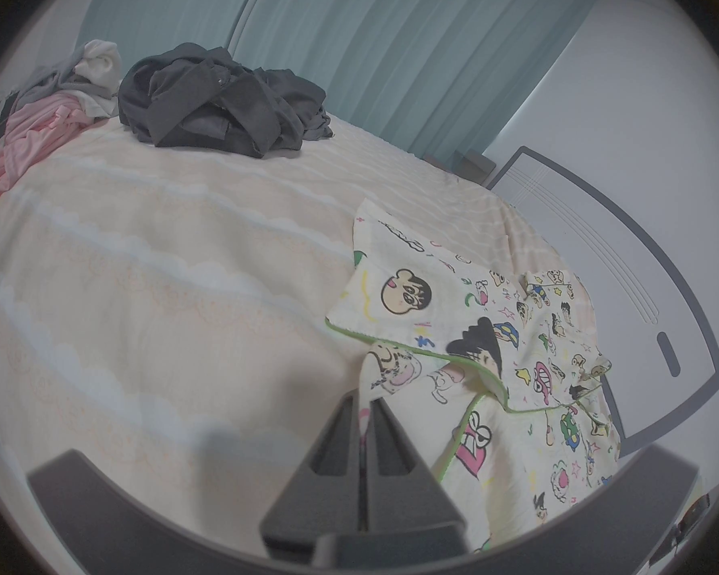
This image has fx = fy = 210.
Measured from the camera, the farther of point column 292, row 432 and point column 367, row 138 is point column 367, row 138.
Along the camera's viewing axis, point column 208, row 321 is 9.3 centimeters out.
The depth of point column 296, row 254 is 15.3 centimeters.
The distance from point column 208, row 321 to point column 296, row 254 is 7.9 centimeters.
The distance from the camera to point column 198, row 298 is 9.7 centimeters.
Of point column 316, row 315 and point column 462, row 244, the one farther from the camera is point column 462, row 244.
